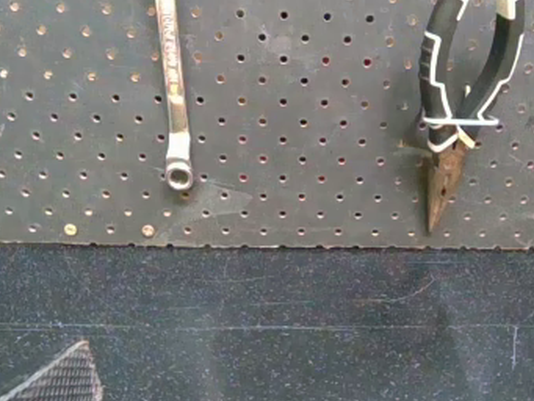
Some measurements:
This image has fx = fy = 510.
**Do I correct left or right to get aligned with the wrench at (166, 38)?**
Going by the photo, left.

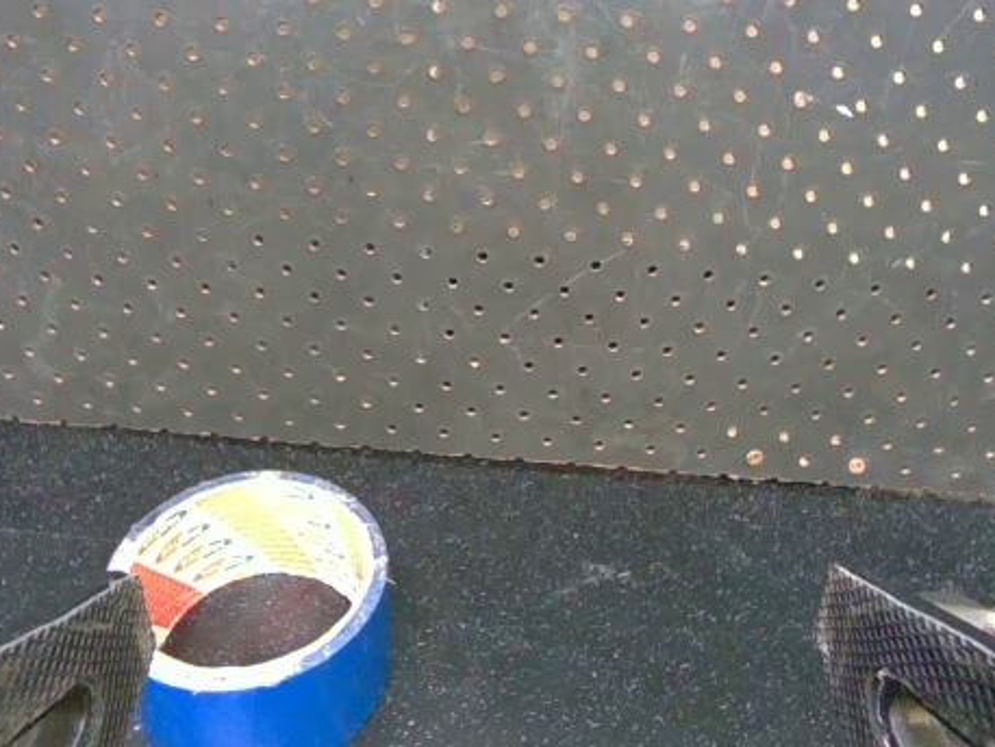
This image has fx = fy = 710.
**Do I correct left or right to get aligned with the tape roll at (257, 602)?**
Going by the photo, left.

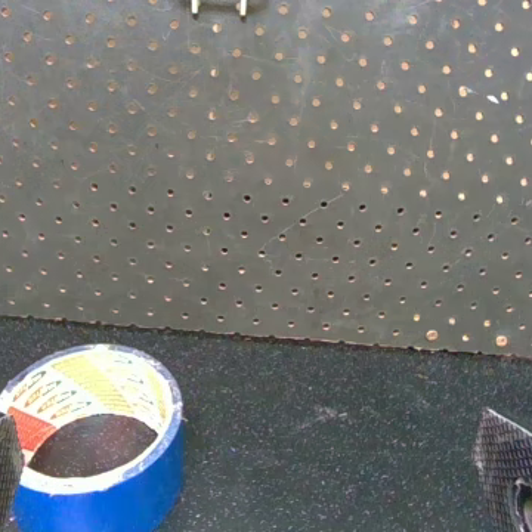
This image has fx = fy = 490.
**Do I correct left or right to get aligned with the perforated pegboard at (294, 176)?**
Going by the photo, right.

